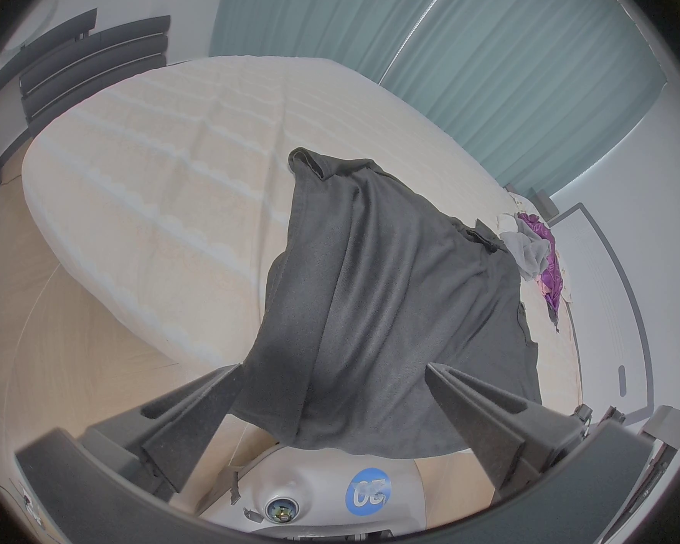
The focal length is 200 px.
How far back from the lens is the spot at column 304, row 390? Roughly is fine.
0.13 metres
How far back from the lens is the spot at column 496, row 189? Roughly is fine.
0.90 metres
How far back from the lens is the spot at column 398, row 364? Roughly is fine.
0.17 metres
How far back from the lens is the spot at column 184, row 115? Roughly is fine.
0.19 metres
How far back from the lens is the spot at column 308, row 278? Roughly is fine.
0.17 metres
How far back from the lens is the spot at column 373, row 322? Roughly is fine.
0.18 metres
